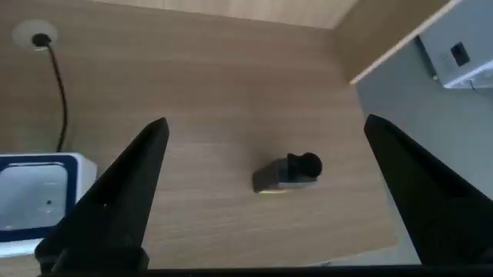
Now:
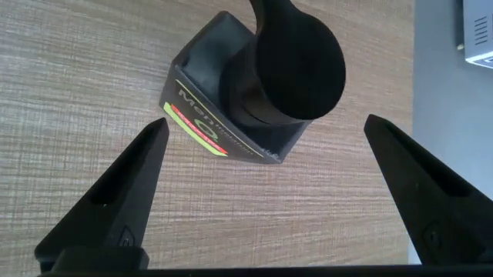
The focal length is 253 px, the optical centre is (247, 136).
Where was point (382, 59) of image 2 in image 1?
[349, 132]
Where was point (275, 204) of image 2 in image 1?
[312, 220]
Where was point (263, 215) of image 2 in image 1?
[307, 227]
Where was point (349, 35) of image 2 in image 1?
[327, 125]
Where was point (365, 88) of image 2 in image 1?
[344, 150]
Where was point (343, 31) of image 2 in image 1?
[324, 125]
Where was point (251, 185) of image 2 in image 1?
[298, 212]
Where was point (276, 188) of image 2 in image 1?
[310, 212]
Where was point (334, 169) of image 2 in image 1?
[339, 197]
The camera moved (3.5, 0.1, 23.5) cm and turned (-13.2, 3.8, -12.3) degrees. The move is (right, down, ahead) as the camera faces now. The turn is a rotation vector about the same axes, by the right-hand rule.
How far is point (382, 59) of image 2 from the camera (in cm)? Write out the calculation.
In image 1: (349, 132)
Lens distortion: small
With the camera's turn undone = (349, 132) rotated by (13.2, -3.8, 12.3) degrees = (337, 94)
Shift in x = 337 - 382 = -45 px
Pixels from centre = 337 - 247 = 90 px
Depth = (focal length * move right - pixels from centre * move ahead) / shift = (253 * 3.5 - 90 * 23.5) / (-45) = (885.5 - 2115) / (-45) = -1229.5 / (-45) = 27.3 cm
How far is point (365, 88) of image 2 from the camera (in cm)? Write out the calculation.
In image 1: (344, 150)
Lens distortion: small
With the camera's turn undone = (344, 150) rotated by (13.2, -3.8, 12.3) degrees = (327, 110)
Shift in x = 327 - 365 = -38 px
Pixels from centre = 327 - 247 = 80 px
Depth = (focal length * move right - pixels from centre * move ahead) / shift = (253 * 3.5 - 80 * 23.5) / (-38) = (885.5 - 1880) / (-38) = -994.5 / (-38) = 26.2 cm
